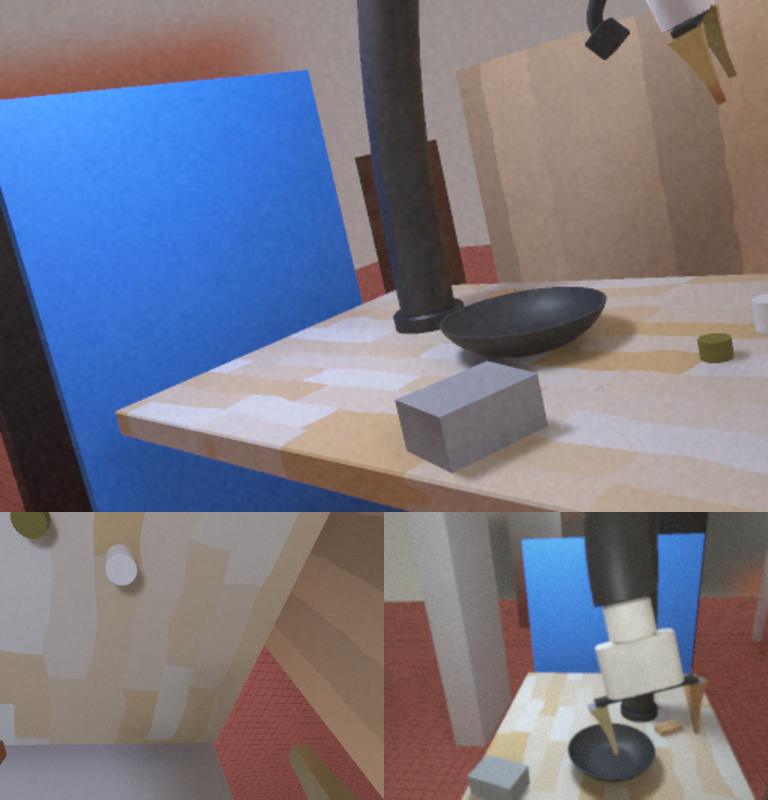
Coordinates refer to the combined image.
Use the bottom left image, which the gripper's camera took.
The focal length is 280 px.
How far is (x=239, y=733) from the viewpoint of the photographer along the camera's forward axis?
184.3cm

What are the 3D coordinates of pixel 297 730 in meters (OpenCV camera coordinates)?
(0.721, 0.519, 1.976)

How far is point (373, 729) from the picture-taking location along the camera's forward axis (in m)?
0.50

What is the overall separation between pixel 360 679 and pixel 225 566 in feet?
1.30

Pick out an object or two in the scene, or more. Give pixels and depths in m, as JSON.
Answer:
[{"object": "cap", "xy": [30, 518], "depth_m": 0.201}, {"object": "cylinder", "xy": [120, 565], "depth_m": 0.226}]

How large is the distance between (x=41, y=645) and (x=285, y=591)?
0.27 m

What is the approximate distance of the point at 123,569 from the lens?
0.751 feet

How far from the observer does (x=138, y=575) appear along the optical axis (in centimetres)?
26.4

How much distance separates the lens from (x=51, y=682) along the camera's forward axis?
31.1 cm

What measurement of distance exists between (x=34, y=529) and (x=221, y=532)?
15.7 centimetres

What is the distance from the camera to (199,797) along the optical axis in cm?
40.3

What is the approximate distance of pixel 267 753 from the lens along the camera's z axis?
2075mm

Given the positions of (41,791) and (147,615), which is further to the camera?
(41,791)

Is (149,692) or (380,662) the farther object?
(380,662)

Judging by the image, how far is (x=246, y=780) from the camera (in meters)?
2.27

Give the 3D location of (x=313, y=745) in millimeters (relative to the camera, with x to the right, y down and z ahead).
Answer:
(908, 674, 2153)

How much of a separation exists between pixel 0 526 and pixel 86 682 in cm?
17.6
